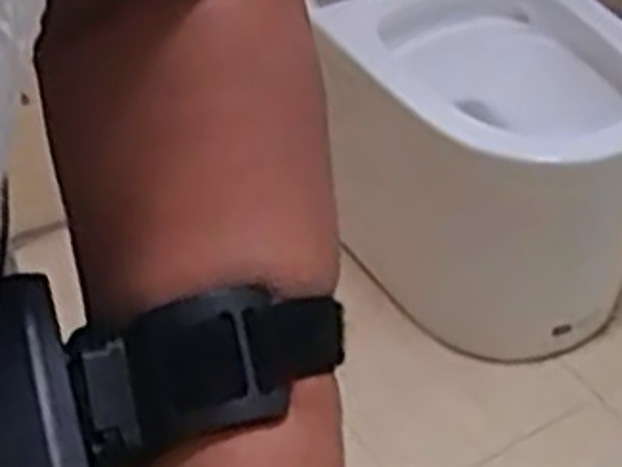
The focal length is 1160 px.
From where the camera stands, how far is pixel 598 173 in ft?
4.83

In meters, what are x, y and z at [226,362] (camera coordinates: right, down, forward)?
(-0.021, 0.033, 0.307)

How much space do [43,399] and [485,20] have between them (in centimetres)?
145.7

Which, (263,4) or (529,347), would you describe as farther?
(529,347)

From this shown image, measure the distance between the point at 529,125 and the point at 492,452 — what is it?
43.9 cm

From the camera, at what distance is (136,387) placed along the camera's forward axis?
31.5 cm

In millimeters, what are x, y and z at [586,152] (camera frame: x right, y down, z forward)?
(360, -106, 1483)

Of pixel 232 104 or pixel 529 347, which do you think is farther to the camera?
pixel 529 347

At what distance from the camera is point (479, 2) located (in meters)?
1.70

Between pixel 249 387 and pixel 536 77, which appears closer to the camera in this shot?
pixel 249 387

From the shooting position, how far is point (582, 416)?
1494 millimetres

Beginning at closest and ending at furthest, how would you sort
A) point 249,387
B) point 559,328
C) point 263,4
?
point 249,387 → point 263,4 → point 559,328

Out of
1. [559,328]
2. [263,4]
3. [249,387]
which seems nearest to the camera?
[249,387]

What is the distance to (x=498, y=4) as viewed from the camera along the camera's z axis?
1.69 metres

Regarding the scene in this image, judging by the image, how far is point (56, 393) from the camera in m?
0.32

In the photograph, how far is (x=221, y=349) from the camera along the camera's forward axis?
308 millimetres

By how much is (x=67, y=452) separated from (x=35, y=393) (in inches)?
0.73

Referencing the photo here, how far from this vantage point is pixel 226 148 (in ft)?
1.07

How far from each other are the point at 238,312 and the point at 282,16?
0.09 m

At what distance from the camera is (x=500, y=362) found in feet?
5.09

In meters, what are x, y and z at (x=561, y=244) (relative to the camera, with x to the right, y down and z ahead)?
(0.334, 0.015, 1.522)
